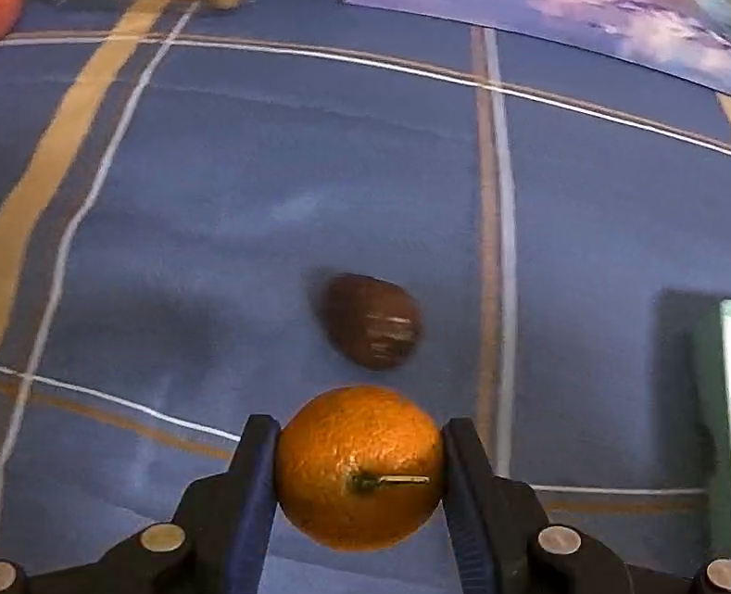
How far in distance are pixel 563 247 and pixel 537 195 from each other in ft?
0.10

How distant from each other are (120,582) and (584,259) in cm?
24.8

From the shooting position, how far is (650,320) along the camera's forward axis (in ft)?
0.82

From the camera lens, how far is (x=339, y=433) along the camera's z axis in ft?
0.34

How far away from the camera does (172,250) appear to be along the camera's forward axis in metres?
0.24

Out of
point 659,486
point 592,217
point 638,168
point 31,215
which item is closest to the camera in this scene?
point 659,486

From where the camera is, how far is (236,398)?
214 mm

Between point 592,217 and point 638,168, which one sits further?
point 638,168

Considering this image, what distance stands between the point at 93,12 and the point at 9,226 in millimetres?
183

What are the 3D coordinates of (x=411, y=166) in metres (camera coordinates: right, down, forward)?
(0.023, -0.065, 0.276)

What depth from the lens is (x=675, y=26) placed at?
32.4 cm

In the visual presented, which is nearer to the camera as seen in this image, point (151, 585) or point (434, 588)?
point (151, 585)

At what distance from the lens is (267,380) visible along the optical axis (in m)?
0.22

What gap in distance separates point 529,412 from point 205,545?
0.18 meters

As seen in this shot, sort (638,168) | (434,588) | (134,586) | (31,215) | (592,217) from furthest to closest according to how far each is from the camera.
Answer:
(638,168), (592,217), (31,215), (434,588), (134,586)

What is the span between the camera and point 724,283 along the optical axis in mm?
264

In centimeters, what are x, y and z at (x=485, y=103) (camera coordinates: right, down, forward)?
(6.9, -10.9, 30.4)

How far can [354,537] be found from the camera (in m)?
0.10

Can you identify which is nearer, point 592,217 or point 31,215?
point 31,215

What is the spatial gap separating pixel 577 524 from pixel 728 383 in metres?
0.09

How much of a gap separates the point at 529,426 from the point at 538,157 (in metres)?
0.15

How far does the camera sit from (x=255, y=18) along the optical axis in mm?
325

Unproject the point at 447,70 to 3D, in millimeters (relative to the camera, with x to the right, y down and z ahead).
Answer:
(49, -133, 316)
